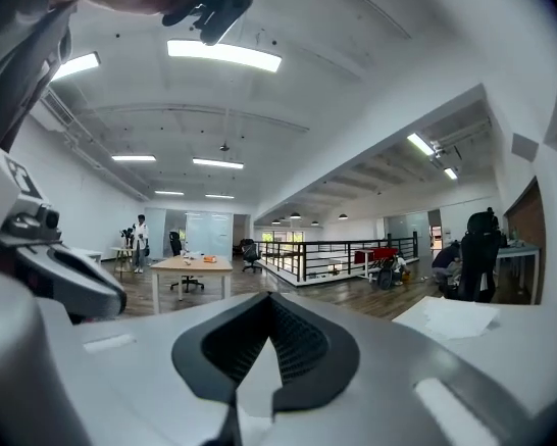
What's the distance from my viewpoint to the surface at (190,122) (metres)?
2.664 metres.

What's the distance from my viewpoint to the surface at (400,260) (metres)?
2.756 metres.

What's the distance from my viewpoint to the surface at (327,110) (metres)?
2.271 metres.

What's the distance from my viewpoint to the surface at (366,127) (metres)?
1.615 metres.

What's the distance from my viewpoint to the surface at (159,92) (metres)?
1.697 metres.

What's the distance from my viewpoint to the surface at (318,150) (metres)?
2.612 metres.

